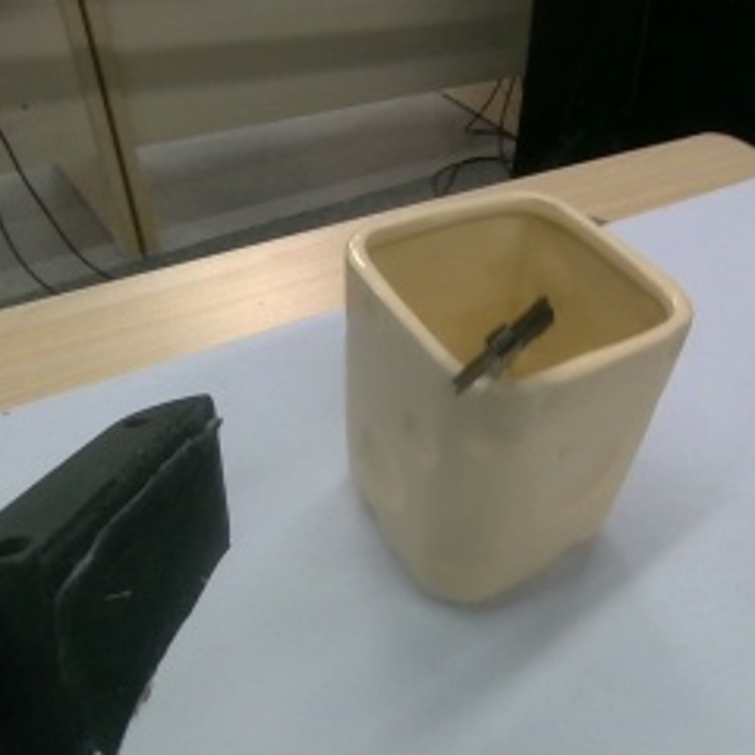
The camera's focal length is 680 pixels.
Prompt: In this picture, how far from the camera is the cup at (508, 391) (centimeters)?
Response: The cup at (508, 391) sits about 15.9 cm away.

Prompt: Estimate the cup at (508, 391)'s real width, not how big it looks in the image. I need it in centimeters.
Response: 9.6 cm wide.

